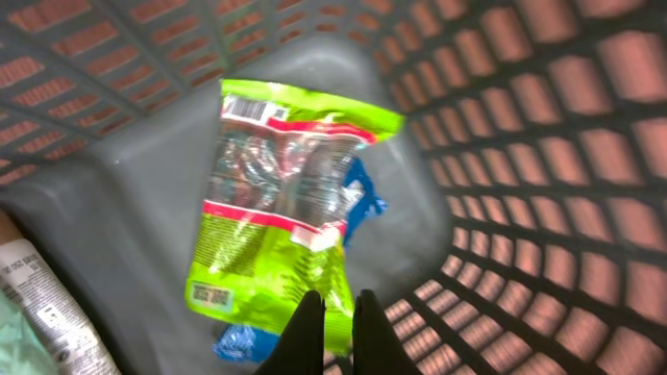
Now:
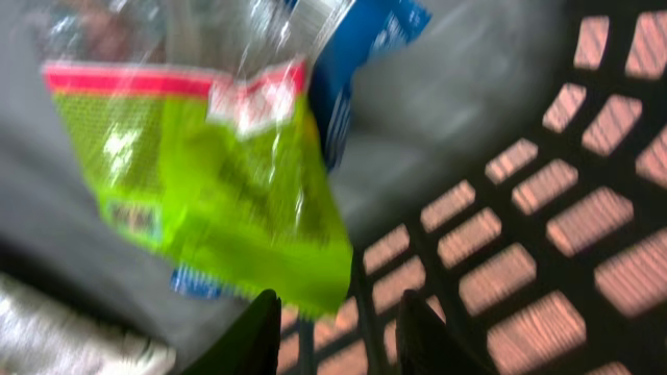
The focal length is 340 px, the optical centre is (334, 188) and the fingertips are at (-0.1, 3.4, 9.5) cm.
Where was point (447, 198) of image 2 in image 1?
[394, 307]
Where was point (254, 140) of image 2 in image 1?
[314, 254]
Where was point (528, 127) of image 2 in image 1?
[435, 273]
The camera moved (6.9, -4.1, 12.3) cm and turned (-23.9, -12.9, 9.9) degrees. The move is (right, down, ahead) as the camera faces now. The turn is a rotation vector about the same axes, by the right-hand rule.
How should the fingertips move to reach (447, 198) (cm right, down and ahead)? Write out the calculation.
Same point in image 1: (394, 307)
Lens distortion: small
Without the rotation = (394, 307) rotated by (23.9, 12.9, -9.9) degrees = (481, 145)
Shift in y = 145 − 198 = -53 px
Pixels from centre = 145 − 188 = -43 px
Depth = (focal length × move down − pixels from centre × move ahead) ÷ shift = (340 × (-4.1) − (-43) × 12.3) ÷ (-53) = (-1394 − (-528.9)) ÷ (-53) = -865.1 ÷ (-53) = 16.3 cm
Right of the camera = (x − centre x) × depth ÷ focal length = (447 − 334) × 16.3 ÷ 340 = 5.4 cm
Down from the camera = (y − centre y) × depth ÷ focal length = (198 − 188) × 16.3 ÷ 340 = 0.5 cm
From the fingertips = (right, down, depth) − fingertips = (5.4, 0.5, 16.3) − (-0.1, 3.4, 9.5) = (5.5, -2.9, 6.8) cm
Would closing now pinch that exact spot? no
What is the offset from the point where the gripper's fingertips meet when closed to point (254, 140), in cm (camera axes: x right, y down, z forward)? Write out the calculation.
Same point in image 1: (314, 254)
Lens distortion: small
Without the rotation = (314, 254) rotated by (23.9, 12.9, -9.9) degrees = (391, 106)
Shift in x = 391 − 254 = 137 px
Pixels from centre = 391 − 334 = 57 px
Depth = (focal length × move right − pixels from centre × move ahead) ÷ shift = (340 × 6.9 − 57 × 12.3) ÷ 137 = (2346 − 701.1) ÷ 137 = 1644.9 ÷ 137 = 12.0 cm
Right of the camera = (x − centre x) × depth ÷ focal length = (254 − 334) × 12.0 ÷ 340 = -2.8 cm
Down from the camera = (y − centre y) × depth ÷ focal length = (140 − 188) × 12.0 ÷ 340 = -1.7 cm
From the fingertips = (right, down, depth) − fingertips = (-2.8, -1.7, 12.0) − (-0.1, 3.4, 9.5) = (-2.7, -5.1, 2.5) cm
Would closing now pinch that exact spot? no
